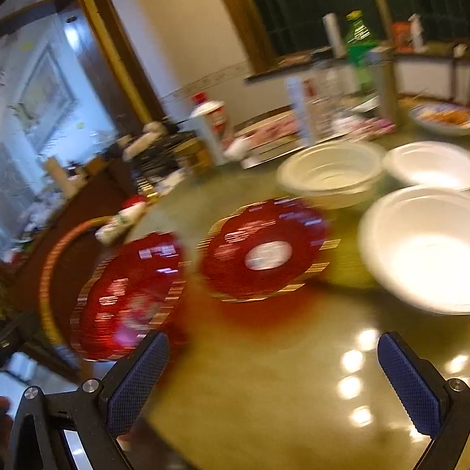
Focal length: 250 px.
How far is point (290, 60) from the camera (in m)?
1.228
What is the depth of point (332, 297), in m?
0.273
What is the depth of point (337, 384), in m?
0.209
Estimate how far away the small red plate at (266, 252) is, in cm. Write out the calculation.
Actual size ≈ 15.2 cm
Edges: (200, 267), (327, 232)
Size in pixels = sqrt((327 - 200)^2 + (267 - 232)^2) = 132 px
Distance from the camera = focal length * actual size / size in pixels = 250 * 15.2 / 132 = 28.8 cm
